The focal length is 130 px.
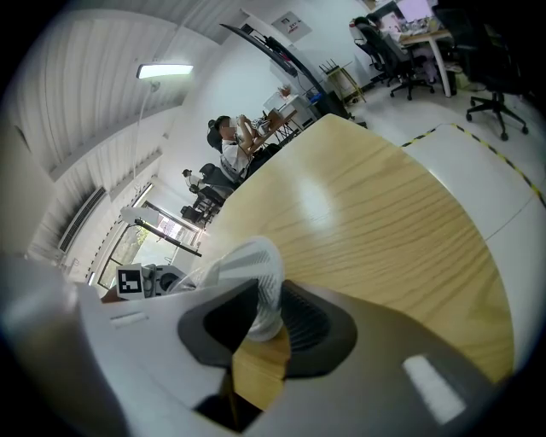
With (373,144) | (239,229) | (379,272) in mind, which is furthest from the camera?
(239,229)

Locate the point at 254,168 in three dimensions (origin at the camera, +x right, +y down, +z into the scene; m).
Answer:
(-0.214, -0.597, 1.556)

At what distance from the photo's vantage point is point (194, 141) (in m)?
3.001

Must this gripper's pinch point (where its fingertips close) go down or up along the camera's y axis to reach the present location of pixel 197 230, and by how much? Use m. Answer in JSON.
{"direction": "down", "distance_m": 0.521}

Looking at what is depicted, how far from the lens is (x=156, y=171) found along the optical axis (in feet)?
12.598

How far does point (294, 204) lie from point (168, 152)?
4.999m

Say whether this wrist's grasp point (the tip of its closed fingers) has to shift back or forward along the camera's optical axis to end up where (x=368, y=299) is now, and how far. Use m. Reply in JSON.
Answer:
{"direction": "back", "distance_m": 0.028}

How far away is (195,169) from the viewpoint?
3.659 m

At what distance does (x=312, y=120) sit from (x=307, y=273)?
312.9 centimetres

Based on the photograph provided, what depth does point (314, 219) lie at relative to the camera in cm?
17.1

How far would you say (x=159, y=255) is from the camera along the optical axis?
3.539m

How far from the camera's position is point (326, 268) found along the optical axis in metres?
0.121

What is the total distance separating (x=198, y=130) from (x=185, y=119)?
48.4 centimetres

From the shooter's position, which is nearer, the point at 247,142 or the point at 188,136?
the point at 247,142

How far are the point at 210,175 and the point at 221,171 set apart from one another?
0.176 meters

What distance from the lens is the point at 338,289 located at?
100 mm

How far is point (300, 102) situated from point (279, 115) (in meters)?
1.396

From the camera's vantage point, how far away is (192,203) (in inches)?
191.87

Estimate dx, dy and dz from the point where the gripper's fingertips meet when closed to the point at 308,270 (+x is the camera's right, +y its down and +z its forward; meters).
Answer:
(0.048, 0.007, 0.029)

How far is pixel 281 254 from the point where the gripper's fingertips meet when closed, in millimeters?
73

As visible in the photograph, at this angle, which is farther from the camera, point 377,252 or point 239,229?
point 239,229

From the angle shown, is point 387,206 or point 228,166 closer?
point 387,206

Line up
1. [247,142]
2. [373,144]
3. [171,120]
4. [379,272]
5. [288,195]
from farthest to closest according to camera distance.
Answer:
[171,120] → [247,142] → [288,195] → [373,144] → [379,272]

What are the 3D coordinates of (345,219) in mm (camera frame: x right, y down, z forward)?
(84, 4, 136)

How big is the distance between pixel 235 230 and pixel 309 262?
0.854ft

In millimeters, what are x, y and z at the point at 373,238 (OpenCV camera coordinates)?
(95, 21, 102)

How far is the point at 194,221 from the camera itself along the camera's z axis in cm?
430.1
